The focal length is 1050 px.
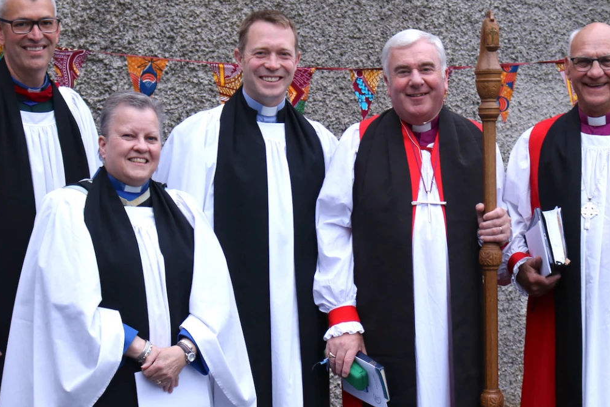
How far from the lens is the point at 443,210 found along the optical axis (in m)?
3.74

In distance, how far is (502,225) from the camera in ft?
11.9

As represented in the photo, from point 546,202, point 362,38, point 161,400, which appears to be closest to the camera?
point 161,400

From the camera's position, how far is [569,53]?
12.4ft

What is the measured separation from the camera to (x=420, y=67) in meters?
3.70

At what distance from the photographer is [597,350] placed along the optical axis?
3.66 metres

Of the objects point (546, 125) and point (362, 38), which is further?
point (362, 38)

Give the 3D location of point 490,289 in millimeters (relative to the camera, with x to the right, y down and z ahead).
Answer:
(644, 297, 3623)

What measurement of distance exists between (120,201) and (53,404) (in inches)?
25.3

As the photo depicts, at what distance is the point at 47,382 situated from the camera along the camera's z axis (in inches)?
125

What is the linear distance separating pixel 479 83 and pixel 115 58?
7.87 ft

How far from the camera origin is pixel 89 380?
3130 millimetres

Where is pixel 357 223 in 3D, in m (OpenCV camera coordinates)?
(0.19, 0.07, 3.77)

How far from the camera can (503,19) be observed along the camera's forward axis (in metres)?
6.01

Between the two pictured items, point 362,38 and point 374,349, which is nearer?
point 374,349

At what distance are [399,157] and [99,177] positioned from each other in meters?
1.07

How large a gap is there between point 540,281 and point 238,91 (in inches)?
52.6

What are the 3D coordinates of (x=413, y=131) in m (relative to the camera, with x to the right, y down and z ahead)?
(0.40, -0.27, 3.87)

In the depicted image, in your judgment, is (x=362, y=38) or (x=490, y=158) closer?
(x=490, y=158)

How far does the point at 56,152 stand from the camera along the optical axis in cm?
380

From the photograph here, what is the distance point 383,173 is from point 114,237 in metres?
1.01

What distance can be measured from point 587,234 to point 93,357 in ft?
5.78

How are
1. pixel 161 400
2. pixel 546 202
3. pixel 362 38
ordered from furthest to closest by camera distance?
pixel 362 38, pixel 546 202, pixel 161 400
